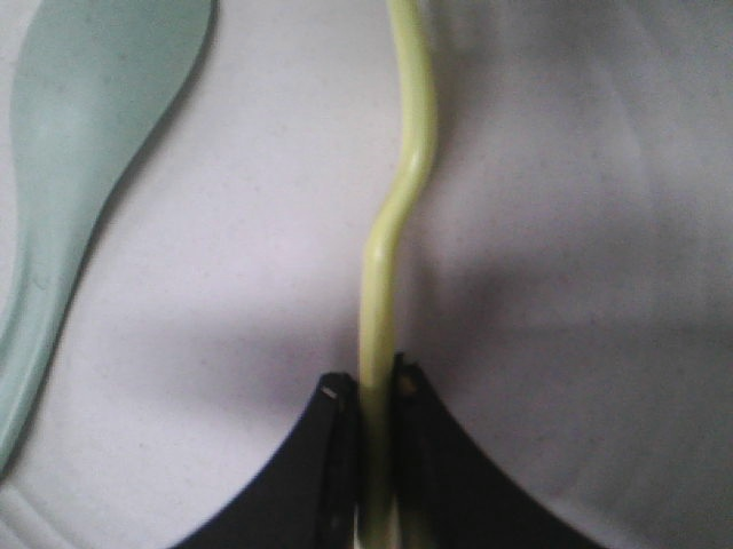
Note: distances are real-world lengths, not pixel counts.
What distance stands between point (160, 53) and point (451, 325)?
0.264ft

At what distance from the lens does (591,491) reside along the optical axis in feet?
0.397

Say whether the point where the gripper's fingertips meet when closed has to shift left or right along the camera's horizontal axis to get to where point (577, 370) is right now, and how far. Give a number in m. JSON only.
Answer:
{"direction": "right", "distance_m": 0.042}

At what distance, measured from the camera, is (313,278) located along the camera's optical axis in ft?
0.403

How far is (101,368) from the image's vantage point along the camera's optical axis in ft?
0.438

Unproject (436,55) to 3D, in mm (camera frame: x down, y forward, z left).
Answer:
(-41, 113, -15)

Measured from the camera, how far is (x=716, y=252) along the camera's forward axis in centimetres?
11.1

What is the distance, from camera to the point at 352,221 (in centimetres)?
11.9

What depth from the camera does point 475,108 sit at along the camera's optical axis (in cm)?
11.4

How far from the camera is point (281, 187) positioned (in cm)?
12.0

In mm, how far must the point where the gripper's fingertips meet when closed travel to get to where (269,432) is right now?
29

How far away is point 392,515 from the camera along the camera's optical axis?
4.18 inches

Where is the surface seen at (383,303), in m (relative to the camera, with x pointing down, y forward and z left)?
(0.009, 0.115, -0.004)

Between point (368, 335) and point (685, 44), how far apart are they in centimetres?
8.2

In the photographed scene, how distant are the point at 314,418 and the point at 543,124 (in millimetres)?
71

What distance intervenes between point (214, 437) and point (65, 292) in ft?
0.155

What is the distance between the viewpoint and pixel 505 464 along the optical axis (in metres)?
0.123

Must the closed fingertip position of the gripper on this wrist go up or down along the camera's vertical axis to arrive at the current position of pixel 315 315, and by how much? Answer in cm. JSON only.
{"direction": "up", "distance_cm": 2.0}

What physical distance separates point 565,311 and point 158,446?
0.098 meters

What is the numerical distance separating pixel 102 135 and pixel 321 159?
0.141 feet

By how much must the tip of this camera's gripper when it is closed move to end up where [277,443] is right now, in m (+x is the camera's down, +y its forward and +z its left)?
(0.010, 0.014, 0.023)

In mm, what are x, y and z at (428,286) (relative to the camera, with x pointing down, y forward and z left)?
(5, 120, -14)
